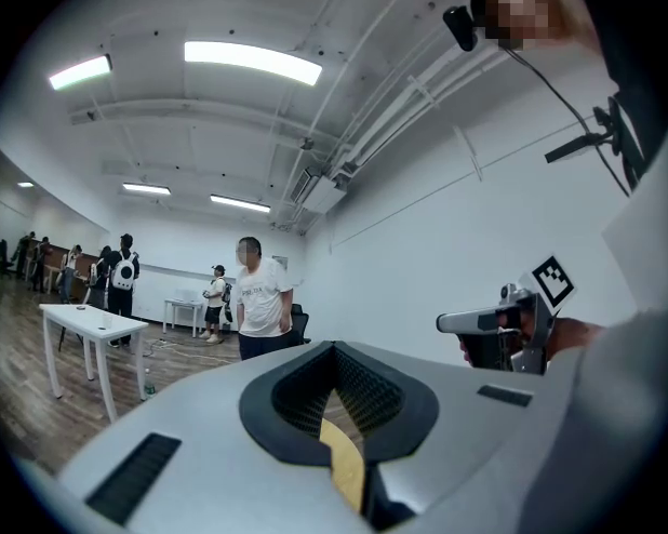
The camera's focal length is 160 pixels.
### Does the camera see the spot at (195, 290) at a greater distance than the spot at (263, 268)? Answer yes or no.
Yes

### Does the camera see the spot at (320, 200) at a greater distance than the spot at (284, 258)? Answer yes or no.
No

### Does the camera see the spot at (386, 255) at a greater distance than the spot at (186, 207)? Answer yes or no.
No

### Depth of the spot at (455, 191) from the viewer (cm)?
121

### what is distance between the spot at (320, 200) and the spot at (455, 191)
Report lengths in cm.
220

